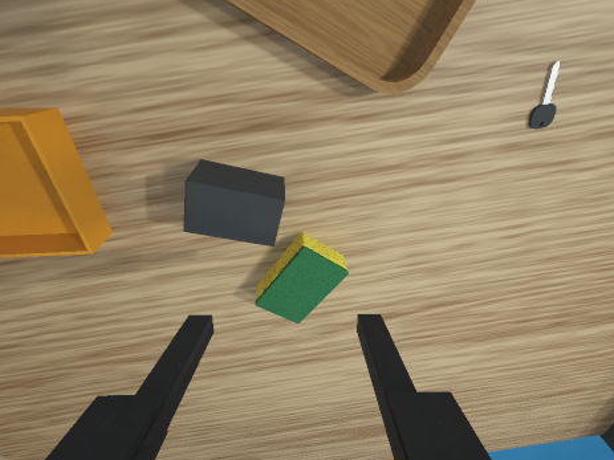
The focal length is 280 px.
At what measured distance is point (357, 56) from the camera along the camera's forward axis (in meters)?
0.224

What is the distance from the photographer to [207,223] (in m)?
0.233

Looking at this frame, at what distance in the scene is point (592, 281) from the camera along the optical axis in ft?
1.264

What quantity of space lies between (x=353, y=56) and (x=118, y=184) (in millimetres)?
235

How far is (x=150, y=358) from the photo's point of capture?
0.399 meters

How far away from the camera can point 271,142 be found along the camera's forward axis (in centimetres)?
25.6

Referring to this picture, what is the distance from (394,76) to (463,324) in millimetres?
355

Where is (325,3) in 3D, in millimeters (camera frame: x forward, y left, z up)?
(206, -13, 161)

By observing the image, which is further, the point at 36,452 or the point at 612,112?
the point at 36,452

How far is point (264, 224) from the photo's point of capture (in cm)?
23.8

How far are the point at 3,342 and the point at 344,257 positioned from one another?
44.6 centimetres

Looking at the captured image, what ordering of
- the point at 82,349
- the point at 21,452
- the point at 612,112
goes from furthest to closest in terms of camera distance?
the point at 21,452 > the point at 82,349 > the point at 612,112

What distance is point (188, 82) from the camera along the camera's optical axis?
22.8cm

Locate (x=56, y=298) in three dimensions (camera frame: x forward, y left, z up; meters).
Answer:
(0.330, 0.292, -0.081)

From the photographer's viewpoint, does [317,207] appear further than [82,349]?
No

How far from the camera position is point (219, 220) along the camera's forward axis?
23.2cm

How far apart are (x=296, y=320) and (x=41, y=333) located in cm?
32.4
